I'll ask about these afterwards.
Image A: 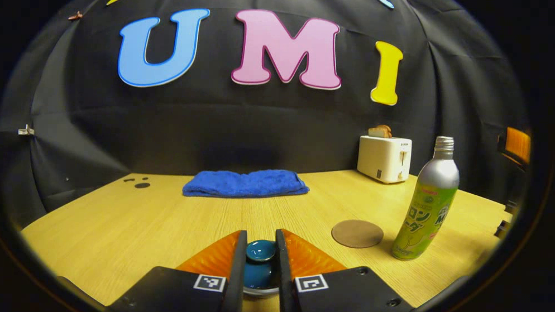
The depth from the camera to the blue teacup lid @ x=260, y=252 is 4.1 inches.
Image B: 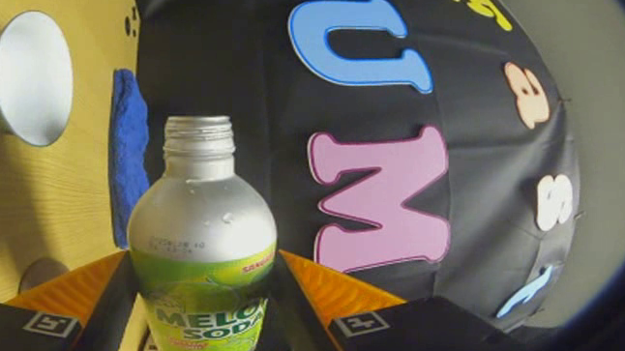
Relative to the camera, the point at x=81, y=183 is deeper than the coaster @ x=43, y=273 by 3.8 inches.
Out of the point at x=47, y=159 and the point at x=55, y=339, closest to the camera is the point at x=55, y=339.
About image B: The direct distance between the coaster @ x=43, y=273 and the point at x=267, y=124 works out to 18.7 inches.
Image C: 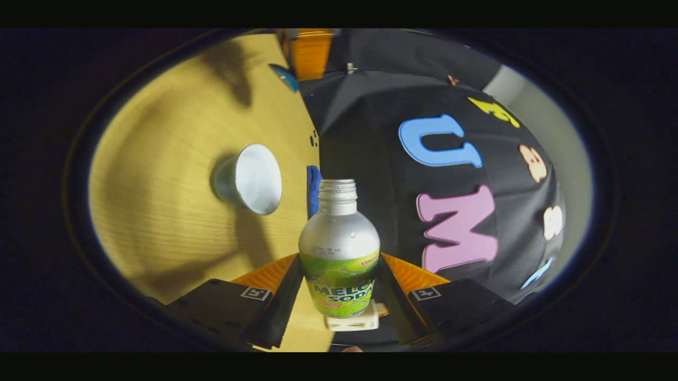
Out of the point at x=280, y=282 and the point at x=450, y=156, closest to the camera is the point at x=280, y=282.
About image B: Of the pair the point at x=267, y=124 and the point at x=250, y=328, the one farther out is the point at x=267, y=124.
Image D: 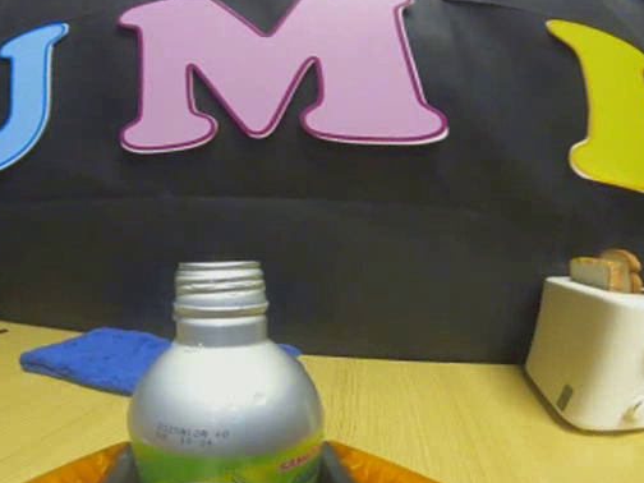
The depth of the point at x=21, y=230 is 17.5 inches.
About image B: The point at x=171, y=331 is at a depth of 4.2 inches.
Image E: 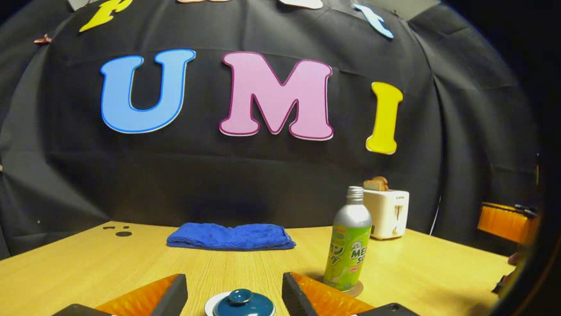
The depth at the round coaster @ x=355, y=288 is 10.6 inches.
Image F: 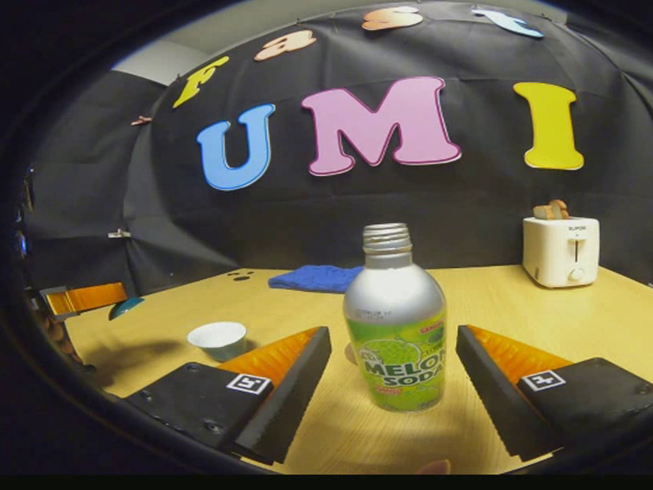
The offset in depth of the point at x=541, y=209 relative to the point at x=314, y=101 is -6.0 inches.
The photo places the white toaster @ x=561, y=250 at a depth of 10.7 inches.
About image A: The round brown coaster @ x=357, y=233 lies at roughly 10.3 inches from the camera.
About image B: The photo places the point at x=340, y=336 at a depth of 3.0 inches.
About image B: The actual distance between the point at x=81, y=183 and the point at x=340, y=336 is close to 10.8 inches.
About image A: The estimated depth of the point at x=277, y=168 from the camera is 26.5 inches.
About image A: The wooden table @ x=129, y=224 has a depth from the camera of 9.3 inches.
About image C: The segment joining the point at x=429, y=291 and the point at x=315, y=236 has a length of 3.4 inches.
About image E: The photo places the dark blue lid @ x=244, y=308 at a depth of 6.0 inches.
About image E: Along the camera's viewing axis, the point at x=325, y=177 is 28.8 inches out.
